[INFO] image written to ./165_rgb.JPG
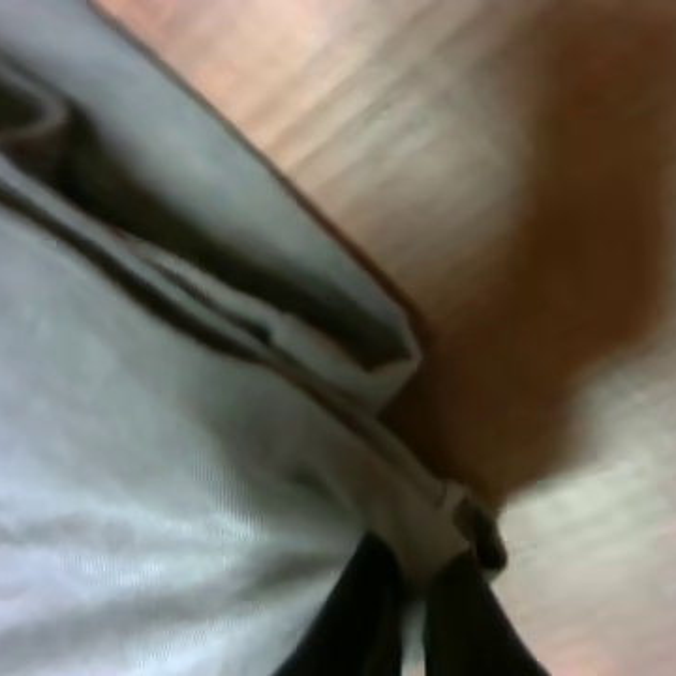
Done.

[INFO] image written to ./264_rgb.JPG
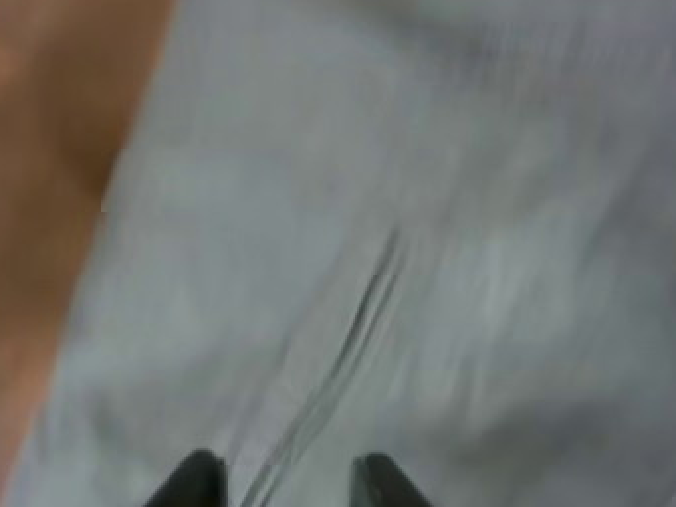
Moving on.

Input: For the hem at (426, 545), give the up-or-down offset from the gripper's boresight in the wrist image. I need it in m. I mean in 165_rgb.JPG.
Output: 0.009 up
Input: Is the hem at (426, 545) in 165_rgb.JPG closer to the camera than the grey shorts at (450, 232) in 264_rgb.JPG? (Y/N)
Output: Y
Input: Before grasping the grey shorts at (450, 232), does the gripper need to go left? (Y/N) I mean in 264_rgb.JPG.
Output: N
